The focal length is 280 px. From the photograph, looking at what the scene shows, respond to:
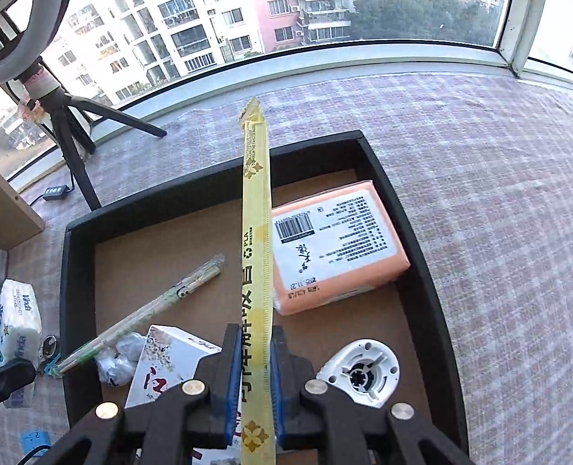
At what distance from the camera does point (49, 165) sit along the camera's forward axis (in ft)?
1.234

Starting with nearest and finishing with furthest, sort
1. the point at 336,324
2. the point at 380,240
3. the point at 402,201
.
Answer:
the point at 380,240 → the point at 336,324 → the point at 402,201

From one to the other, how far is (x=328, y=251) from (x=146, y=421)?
6.91 inches

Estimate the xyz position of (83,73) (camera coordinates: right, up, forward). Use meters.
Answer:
(-0.301, 0.261, 0.305)

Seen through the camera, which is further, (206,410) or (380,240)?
(380,240)

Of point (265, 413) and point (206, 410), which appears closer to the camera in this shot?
point (206, 410)

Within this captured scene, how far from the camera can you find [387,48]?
1.293ft

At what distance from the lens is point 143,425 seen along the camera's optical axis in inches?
2.22

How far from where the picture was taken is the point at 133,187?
334 millimetres

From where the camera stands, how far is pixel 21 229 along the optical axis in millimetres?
308

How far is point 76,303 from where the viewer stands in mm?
238

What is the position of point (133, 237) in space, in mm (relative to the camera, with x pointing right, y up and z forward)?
(-177, -3, 297)

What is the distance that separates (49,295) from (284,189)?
13.47 inches

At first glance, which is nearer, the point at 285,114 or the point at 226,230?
the point at 226,230

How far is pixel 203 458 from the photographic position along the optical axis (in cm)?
15.0

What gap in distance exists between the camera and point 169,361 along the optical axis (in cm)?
18.0

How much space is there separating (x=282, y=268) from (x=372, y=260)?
6.9 centimetres

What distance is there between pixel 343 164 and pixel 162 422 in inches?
11.28

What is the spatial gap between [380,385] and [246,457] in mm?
120

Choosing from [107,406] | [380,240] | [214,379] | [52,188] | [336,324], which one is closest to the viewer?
[107,406]

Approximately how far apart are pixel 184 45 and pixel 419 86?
0.361m

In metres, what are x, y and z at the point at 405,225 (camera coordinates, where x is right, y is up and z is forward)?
(0.099, 0.007, 0.222)

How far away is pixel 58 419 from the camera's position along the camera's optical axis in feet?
0.669
